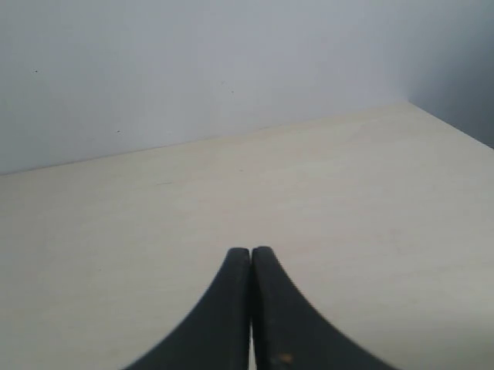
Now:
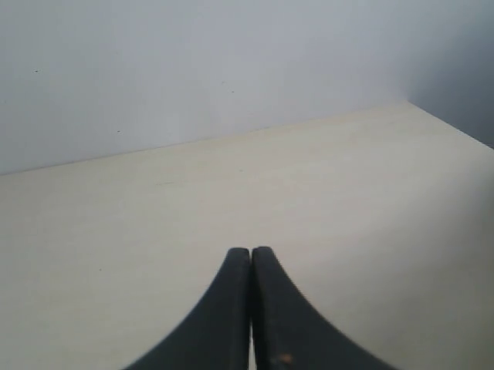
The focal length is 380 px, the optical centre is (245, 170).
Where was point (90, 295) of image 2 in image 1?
[90, 295]
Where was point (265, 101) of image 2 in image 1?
[266, 101]
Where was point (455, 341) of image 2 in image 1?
[455, 342]
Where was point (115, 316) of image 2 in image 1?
[114, 316]
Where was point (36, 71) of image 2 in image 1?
[37, 71]
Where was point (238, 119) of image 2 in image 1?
[238, 119]
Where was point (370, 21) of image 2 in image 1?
[371, 21]
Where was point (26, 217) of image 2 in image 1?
[26, 217]
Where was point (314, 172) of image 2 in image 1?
[314, 172]
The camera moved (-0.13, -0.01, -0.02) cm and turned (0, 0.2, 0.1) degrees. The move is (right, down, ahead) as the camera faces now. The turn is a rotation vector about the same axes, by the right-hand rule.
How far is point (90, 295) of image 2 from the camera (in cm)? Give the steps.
In image 1: (90, 295)
Lens distortion: small
Corrected for the turn = (90, 295) rotated by (0, -0.2, -0.1) degrees = (89, 295)
Parallax in x = 89 - 90 = -1 px, too small to triangulate
Estimated depth ≈ 39.4 cm
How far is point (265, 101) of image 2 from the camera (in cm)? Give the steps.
In image 1: (266, 101)
Lens distortion: small
Corrected for the turn = (266, 101) rotated by (0, -0.2, -0.1) degrees = (265, 101)
Parallax in x = 265 - 265 = 0 px, too small to triangulate
Estimated depth ≈ 68.6 cm
